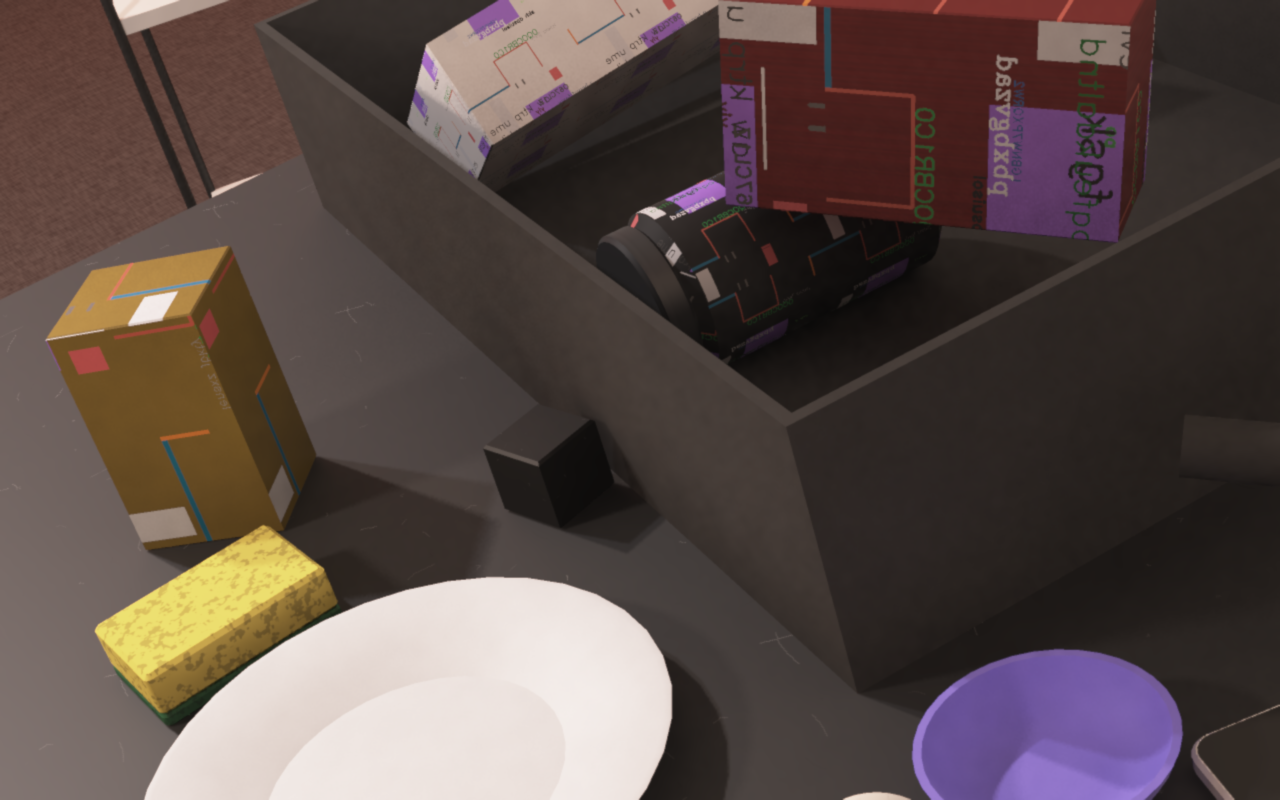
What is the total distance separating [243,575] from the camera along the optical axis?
89.2 cm

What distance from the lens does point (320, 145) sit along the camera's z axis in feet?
3.881

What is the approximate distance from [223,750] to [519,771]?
0.409 ft

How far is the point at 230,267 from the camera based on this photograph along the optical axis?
37.41 inches

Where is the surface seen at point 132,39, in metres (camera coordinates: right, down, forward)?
(-0.924, -0.657, 3.834)

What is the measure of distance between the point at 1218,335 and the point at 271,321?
0.553 meters

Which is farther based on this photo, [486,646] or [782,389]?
[782,389]

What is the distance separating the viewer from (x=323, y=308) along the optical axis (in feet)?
3.757

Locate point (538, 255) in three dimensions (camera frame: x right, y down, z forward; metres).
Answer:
(-0.043, -0.061, 0.885)

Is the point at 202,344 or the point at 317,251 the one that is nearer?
the point at 202,344

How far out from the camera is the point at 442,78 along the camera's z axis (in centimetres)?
105.9

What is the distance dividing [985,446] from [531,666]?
20.0 cm

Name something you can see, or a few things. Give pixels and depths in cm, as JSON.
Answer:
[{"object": "sponge", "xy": [216, 622], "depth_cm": 86.8}]

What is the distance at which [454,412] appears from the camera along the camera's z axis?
101.5 cm

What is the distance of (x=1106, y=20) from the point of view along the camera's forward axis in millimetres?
823

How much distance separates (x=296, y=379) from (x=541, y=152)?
0.639 feet

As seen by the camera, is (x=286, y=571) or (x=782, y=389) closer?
(x=286, y=571)

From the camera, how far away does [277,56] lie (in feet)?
3.862
